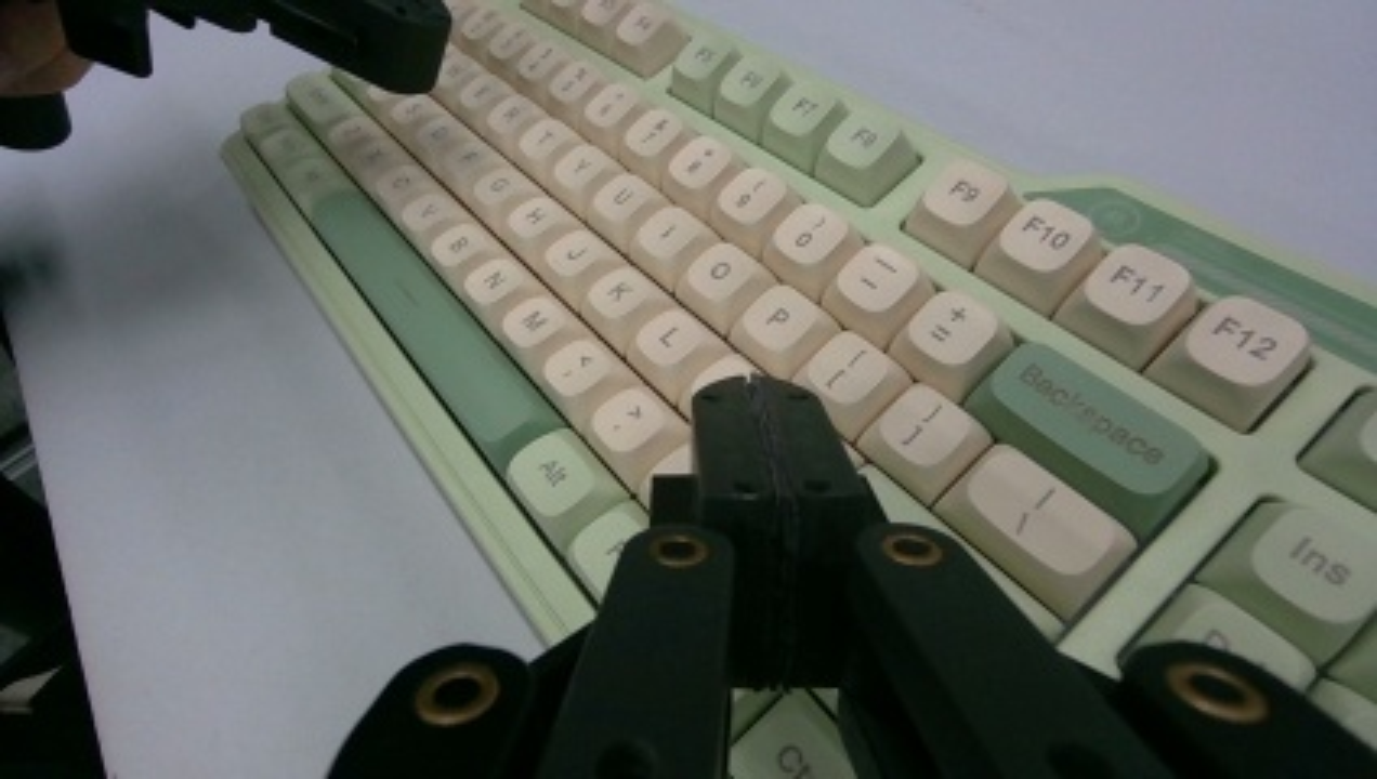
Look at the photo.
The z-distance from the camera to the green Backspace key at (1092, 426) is 0.118 metres.
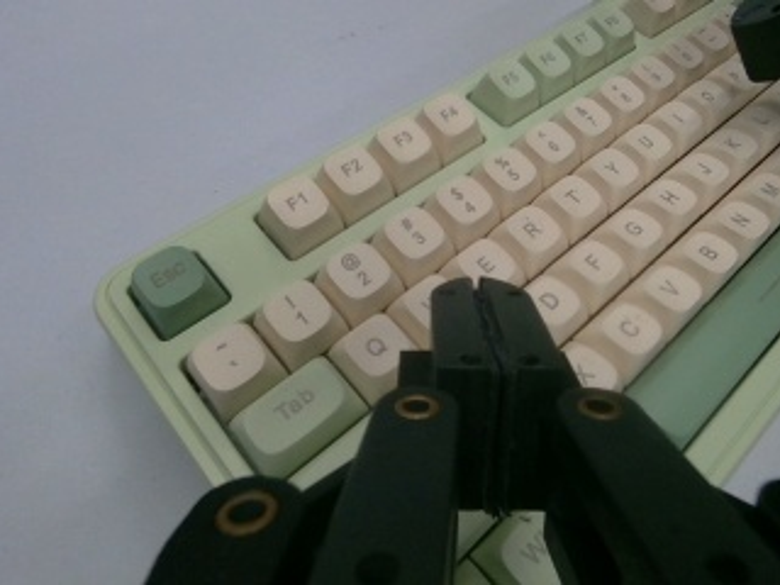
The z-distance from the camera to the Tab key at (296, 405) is 0.119 metres.
